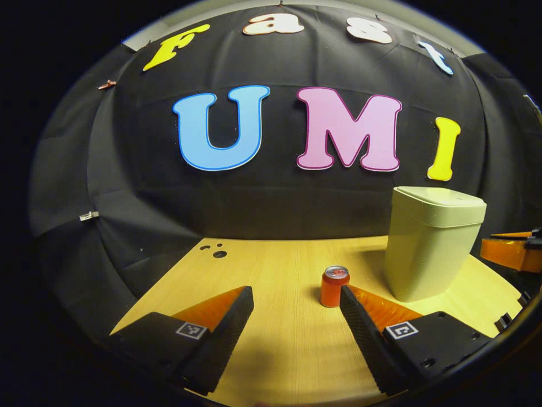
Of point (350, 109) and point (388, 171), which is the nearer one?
point (350, 109)

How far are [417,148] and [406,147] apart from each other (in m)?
0.053

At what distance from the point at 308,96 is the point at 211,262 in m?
0.695

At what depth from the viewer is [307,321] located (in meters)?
0.308

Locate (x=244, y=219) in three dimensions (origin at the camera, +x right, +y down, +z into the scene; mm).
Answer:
(-99, 67, 667)

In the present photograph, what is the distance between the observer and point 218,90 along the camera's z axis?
47.6 centimetres

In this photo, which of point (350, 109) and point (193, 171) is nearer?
point (350, 109)

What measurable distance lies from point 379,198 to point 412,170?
0.178 metres

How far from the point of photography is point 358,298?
110 millimetres

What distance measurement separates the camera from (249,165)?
0.575m

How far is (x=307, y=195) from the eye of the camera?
60.1 cm

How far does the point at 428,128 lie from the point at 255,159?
655 mm

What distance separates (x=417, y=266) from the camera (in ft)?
0.814

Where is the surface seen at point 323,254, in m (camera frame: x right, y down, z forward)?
(0.182, 0.206, 0.597)

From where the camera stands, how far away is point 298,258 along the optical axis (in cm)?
59.0

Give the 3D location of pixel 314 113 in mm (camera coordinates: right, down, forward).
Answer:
(125, -312, 479)

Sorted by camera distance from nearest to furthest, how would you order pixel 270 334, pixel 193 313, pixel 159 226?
1. pixel 193 313
2. pixel 270 334
3. pixel 159 226

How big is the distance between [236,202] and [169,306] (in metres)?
0.448

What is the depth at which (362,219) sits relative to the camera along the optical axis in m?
0.616

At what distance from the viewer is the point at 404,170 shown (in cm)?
50.2

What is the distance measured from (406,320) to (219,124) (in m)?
0.639

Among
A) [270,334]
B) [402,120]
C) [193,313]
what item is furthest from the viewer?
[402,120]

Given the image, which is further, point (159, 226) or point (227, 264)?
point (159, 226)
